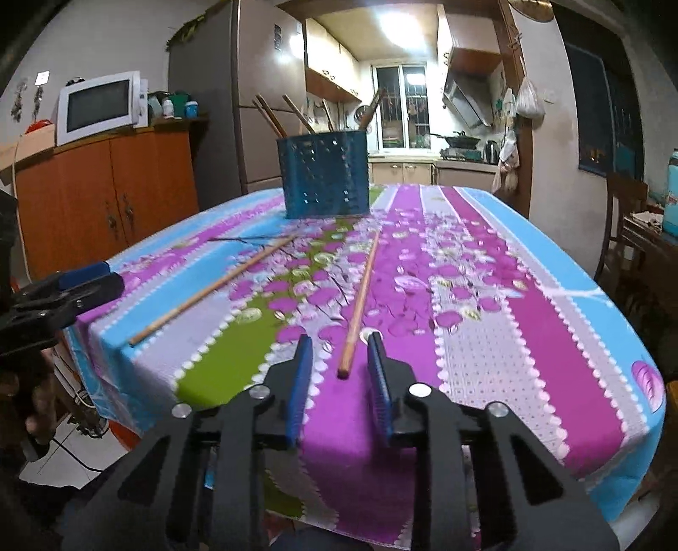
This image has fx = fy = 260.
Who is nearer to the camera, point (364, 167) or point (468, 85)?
Point (364, 167).
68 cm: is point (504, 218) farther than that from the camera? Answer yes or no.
No.
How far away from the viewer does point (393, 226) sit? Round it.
About 35 cm.
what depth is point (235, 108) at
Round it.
About 85 cm.
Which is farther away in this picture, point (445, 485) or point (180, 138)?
Point (180, 138).
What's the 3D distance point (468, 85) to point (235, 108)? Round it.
About 200 cm.
